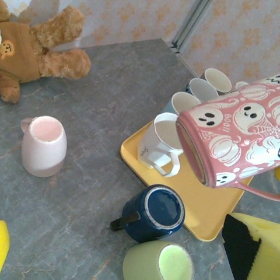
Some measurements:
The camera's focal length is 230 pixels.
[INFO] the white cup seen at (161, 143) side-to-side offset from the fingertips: 3.3 inches to the right
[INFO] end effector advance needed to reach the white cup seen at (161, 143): 11.8 inches
